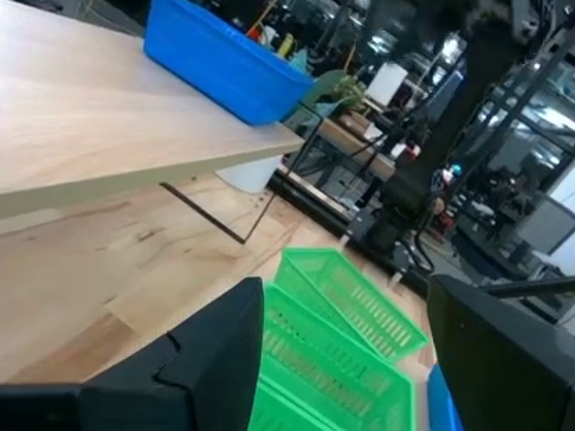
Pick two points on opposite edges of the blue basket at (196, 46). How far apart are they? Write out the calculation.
True size: about 6.0 cm
Opposite edges: (198, 88), (235, 31)
Apparent size = sqrt((235 - 198)^2 + (88 - 31)^2) = 68 px
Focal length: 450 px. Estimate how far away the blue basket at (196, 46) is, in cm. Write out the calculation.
Distance from the camera = focal length * true size / apparent size = 450 * 6.0 / 68 = 39.7 cm
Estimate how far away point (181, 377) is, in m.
0.06
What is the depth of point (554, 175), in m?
3.45
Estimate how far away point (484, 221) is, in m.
2.90
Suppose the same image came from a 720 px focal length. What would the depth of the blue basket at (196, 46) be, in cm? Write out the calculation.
Distance from the camera = focal length * true size / apparent size = 720 * 6.0 / 68 = 63.5 cm
